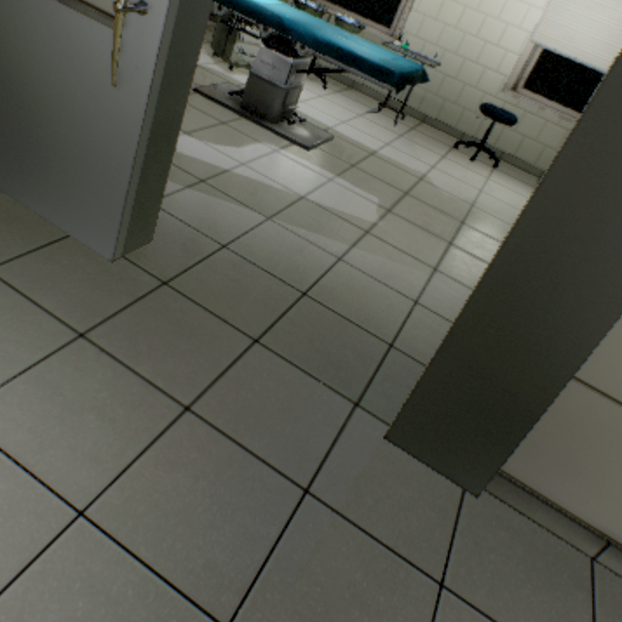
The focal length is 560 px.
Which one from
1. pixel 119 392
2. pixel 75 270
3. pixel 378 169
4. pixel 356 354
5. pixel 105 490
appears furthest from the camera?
pixel 378 169

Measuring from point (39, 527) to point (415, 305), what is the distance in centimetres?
213

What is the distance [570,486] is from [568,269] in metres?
0.88

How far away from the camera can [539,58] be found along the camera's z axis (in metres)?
5.86

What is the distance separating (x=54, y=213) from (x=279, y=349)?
1212mm

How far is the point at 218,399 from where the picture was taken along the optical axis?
7.01 feet

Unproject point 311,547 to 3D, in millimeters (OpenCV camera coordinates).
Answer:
(-1, 706, 1834)

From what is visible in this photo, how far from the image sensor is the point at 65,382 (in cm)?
195

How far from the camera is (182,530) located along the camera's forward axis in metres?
1.73

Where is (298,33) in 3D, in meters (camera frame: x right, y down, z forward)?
(-0.09, -2.09, 3.92)

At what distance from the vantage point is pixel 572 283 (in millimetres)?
1721

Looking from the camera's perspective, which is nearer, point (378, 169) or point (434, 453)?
point (434, 453)

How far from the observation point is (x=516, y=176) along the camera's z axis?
6.02m

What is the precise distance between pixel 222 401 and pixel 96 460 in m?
0.50

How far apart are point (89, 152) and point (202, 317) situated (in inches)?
33.6

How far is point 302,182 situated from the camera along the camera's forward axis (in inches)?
155

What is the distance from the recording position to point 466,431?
2121mm

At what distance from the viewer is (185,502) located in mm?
1792

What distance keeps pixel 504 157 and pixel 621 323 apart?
508 centimetres

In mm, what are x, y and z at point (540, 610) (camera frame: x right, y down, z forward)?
(739, 942, 1967)

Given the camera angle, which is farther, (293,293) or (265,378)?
(293,293)

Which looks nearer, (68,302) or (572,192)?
(572,192)

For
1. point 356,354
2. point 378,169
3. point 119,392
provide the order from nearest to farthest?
point 119,392
point 356,354
point 378,169
